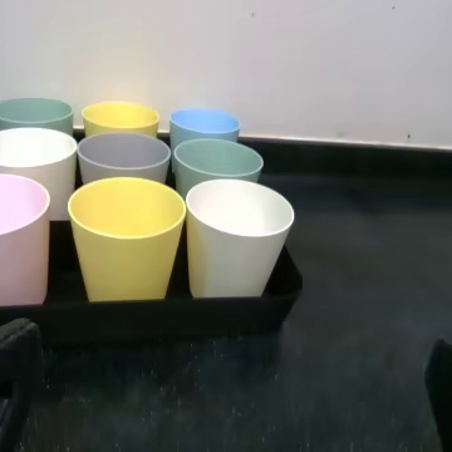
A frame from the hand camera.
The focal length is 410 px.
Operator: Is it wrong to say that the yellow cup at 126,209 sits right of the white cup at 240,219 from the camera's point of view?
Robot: yes
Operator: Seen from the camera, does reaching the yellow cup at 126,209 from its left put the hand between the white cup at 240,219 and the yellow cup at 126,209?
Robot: no
